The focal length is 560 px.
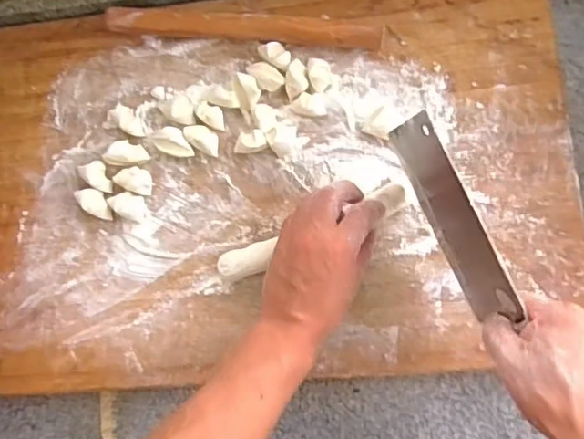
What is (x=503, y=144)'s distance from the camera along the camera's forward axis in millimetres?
565

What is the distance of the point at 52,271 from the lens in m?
0.558

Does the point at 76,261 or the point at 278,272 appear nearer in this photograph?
the point at 278,272

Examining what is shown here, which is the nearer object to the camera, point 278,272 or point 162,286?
point 278,272

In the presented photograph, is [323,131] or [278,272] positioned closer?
[278,272]

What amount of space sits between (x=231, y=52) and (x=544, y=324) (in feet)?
1.248

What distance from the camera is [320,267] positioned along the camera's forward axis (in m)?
0.479

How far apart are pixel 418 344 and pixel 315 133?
22.4cm

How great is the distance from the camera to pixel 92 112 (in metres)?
0.574

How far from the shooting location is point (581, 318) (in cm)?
41.2

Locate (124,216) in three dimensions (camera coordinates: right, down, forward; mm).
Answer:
(-169, -3, 551)

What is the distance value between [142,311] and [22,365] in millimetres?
136

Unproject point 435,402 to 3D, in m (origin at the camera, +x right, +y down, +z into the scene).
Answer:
(0.135, 0.175, 0.567)

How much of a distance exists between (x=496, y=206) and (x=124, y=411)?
420 mm

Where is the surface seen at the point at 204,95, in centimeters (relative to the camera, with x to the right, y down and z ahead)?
(-9.0, -12.6, 56.0)

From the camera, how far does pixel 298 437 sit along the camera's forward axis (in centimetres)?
56.7

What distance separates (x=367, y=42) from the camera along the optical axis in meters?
0.557

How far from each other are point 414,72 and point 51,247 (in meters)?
0.408

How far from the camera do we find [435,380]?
1.863ft

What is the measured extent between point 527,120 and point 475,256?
179 mm

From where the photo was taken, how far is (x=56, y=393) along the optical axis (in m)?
0.552
